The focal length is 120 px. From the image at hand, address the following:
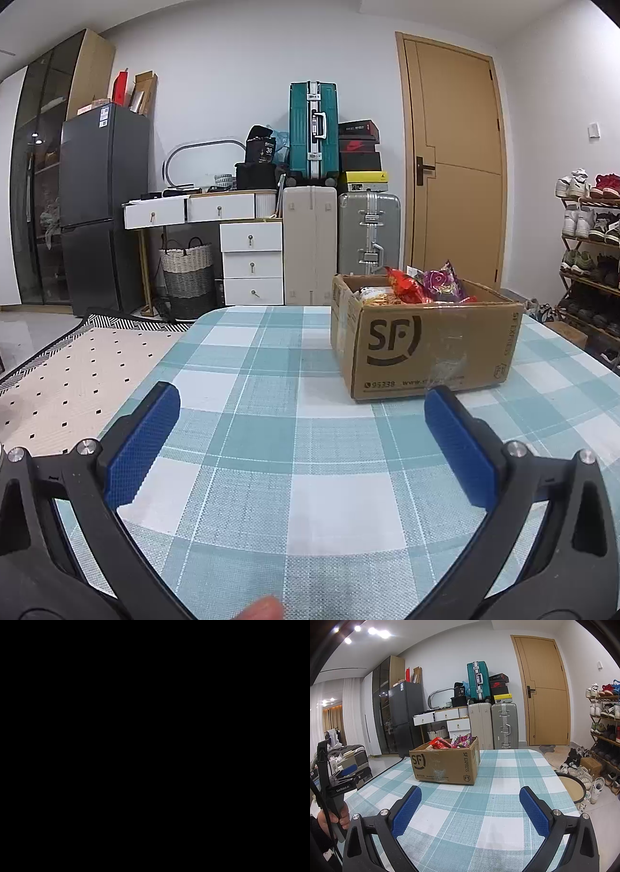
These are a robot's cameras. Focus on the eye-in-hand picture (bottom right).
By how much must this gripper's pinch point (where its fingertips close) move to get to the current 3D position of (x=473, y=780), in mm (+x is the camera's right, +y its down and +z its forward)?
(10, 45, 239)

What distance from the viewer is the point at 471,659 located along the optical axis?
2036mm

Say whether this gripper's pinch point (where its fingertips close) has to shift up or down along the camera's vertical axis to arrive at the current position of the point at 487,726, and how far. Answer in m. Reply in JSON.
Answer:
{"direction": "up", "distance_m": 0.485}

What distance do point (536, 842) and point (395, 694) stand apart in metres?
3.057

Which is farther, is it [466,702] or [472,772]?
[466,702]

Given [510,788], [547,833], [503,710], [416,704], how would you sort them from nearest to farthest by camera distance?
[547,833] → [510,788] → [503,710] → [416,704]

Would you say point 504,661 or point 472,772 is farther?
point 504,661

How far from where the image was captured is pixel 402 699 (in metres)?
2.072

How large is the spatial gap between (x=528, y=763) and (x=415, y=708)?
261.5 cm

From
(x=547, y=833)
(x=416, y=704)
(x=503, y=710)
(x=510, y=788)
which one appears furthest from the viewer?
(x=416, y=704)

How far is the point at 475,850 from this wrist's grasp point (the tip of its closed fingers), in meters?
0.138

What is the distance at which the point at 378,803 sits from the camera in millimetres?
284

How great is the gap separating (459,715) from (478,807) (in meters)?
1.879

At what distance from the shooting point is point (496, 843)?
0.169 metres

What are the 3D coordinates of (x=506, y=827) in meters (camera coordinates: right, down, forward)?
(0.074, 0.149, 0.200)

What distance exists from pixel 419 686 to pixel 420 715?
98.2 centimetres

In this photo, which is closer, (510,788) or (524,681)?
(510,788)

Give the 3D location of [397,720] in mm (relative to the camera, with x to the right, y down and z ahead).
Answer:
(-1682, -776, 2278)

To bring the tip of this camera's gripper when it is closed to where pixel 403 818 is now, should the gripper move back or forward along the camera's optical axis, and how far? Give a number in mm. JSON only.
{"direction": "back", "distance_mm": 60}

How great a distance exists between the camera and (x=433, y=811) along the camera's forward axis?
0.269 meters

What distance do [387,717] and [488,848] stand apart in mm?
3331

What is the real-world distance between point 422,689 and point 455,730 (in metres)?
1.534

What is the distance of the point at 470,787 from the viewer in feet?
1.173

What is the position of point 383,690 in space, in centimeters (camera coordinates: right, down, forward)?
(-234.2, -173.0, 222.1)

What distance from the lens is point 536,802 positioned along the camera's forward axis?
0.078 meters

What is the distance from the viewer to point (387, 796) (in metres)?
0.329

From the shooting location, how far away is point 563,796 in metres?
0.236
